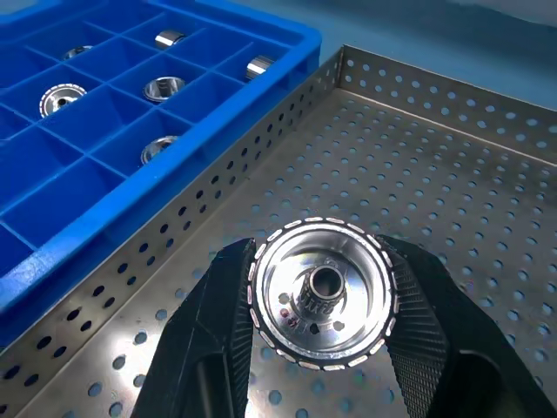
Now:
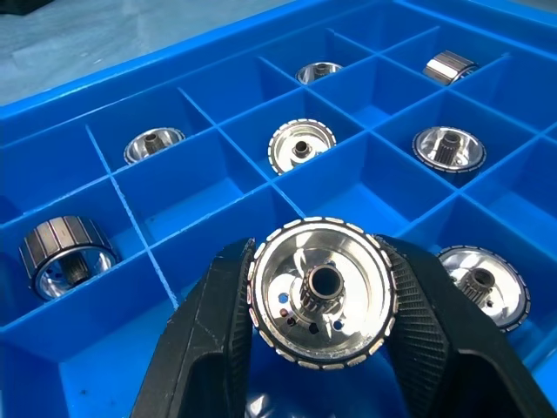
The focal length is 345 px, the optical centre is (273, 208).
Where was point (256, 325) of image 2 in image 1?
on the gripper
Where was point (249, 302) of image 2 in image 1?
on the gripper
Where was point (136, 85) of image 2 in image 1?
out of view
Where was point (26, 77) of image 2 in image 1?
out of view
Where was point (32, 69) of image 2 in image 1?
out of view
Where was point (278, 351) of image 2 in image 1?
on the gripper
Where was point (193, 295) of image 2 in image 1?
on the gripper
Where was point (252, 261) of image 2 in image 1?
on the gripper
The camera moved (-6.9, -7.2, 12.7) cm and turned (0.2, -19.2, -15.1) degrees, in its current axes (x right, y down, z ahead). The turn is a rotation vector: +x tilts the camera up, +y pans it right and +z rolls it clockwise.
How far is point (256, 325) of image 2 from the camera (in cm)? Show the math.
In image 1: it moves with the camera, so can't triangulate
Depth by eye ≈ 7.8 cm
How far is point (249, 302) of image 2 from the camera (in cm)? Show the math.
In image 1: it moves with the camera, so can't triangulate
Depth by eye ≈ 8.0 cm
